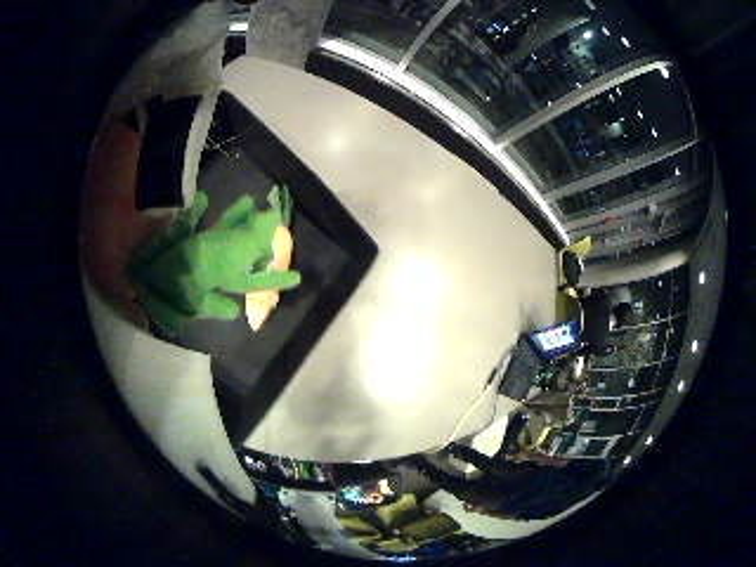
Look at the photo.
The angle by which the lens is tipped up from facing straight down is 21°.
